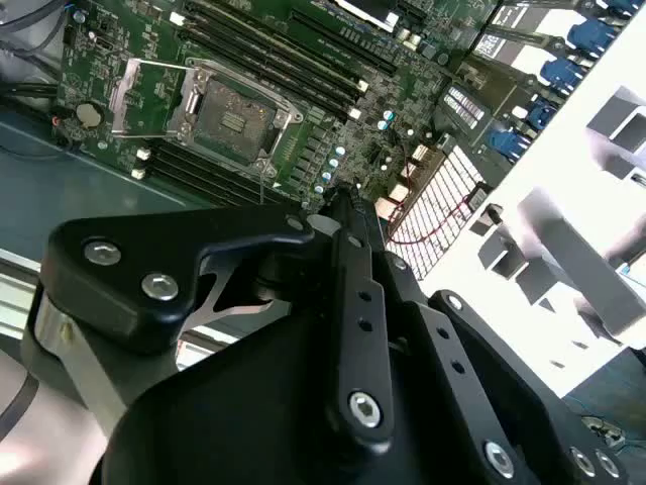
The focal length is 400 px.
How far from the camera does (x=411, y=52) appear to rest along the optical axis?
30.6 cm

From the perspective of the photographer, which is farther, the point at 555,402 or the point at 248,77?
the point at 248,77

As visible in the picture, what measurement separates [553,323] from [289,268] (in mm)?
470

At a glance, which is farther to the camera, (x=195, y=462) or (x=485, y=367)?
(x=485, y=367)

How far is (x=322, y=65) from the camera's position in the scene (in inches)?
12.33

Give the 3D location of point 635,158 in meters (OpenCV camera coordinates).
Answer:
(0.282, -0.073, 0.356)

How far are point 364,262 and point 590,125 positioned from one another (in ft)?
1.061

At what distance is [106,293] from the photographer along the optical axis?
69 mm

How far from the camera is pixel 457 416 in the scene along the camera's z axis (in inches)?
2.82

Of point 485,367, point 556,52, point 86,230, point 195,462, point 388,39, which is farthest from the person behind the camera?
point 388,39

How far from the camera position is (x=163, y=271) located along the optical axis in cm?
7.8

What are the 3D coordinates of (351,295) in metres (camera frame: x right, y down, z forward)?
(0.007, 0.013, 0.092)

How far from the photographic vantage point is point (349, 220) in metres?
0.140

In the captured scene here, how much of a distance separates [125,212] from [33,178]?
0.072 meters

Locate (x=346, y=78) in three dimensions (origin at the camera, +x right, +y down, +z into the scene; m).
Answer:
(0.020, -0.128, 0.318)

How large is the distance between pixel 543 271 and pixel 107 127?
0.440 meters

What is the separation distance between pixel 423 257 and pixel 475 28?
179 mm

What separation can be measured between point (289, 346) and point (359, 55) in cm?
28.3

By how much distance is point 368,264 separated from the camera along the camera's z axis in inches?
4.46

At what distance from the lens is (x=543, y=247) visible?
1.350 feet

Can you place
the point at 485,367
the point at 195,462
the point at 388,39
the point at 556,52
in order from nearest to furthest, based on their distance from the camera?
the point at 195,462, the point at 485,367, the point at 556,52, the point at 388,39

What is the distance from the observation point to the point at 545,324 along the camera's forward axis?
1.557 feet
